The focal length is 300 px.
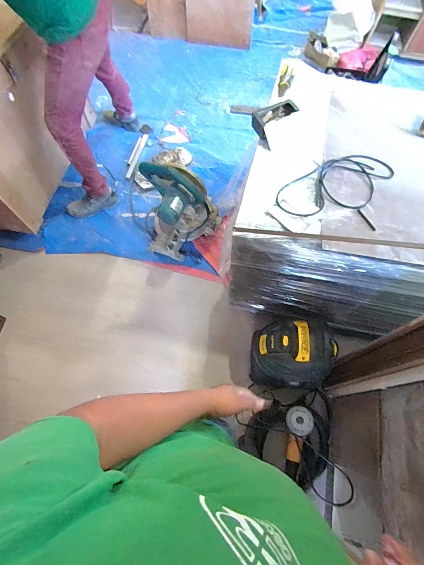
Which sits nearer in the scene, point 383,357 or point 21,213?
point 383,357

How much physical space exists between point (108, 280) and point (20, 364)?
602 millimetres

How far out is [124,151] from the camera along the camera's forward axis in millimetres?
2093

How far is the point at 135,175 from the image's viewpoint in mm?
1902

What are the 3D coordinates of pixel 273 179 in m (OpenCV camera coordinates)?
(0.187, -0.314, 0.912)

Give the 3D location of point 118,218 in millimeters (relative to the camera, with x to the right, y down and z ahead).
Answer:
(-572, -387, 1816)

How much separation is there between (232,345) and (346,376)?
1.668ft

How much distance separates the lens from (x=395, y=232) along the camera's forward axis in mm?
820

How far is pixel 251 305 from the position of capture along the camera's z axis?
1343mm

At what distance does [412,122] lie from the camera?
1304 mm

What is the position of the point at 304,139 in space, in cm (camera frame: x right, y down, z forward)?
(31.6, -48.6, 101.4)

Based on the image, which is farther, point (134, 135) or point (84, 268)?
point (134, 135)

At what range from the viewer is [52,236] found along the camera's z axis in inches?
68.44

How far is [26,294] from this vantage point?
1.61 m

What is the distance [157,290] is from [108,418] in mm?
1262

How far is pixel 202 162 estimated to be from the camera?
202.9cm

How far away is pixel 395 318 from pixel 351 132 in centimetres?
72.8

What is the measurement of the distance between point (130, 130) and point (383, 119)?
1.58 m

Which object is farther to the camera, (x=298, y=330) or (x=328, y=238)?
(x=298, y=330)

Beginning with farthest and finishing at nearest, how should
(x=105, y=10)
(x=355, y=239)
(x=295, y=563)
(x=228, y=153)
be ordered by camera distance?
(x=228, y=153) > (x=105, y=10) > (x=355, y=239) > (x=295, y=563)

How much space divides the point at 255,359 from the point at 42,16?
1600 mm

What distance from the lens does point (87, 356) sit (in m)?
1.59

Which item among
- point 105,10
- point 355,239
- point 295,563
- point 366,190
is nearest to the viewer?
point 295,563
